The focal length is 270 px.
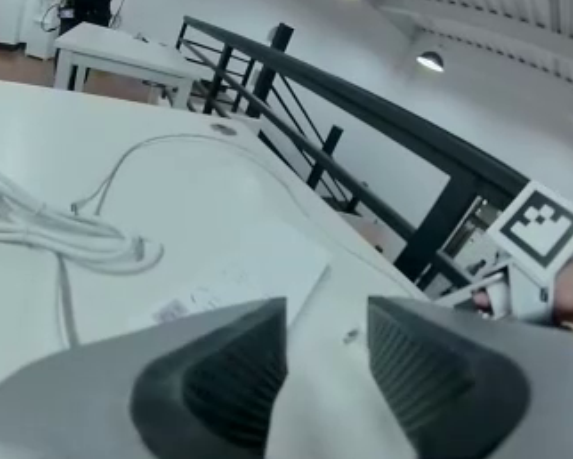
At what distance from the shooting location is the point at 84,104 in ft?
1.423

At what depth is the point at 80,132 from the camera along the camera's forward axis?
0.361m

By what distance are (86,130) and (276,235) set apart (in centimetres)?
35.7

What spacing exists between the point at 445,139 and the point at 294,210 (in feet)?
1.111

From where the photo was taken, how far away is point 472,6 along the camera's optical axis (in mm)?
2416

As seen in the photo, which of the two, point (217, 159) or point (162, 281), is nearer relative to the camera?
point (162, 281)

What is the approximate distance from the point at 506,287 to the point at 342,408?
16.9 centimetres

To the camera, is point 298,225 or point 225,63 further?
point 225,63

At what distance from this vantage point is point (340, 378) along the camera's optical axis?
0.758 ft

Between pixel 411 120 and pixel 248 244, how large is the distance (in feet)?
1.466

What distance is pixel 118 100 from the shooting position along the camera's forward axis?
1.672ft

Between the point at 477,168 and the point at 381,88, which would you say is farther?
the point at 381,88

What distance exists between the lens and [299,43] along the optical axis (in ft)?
11.916

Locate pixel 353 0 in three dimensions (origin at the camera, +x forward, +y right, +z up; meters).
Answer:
(3.380, 1.084, 3.830)

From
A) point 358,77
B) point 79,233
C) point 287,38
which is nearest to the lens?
point 79,233

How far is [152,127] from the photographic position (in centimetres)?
48.0

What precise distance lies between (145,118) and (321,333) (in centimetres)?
51.9

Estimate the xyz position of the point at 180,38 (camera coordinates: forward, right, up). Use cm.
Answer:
(203.5, -105.3, 173.7)

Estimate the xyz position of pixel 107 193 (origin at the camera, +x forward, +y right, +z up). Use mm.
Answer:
(297, -218, 35)

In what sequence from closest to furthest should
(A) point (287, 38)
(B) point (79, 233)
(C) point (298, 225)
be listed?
(B) point (79, 233) → (C) point (298, 225) → (A) point (287, 38)

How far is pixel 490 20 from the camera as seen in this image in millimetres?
2326

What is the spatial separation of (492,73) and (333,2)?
3.095 metres

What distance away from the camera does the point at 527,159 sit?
3246 mm
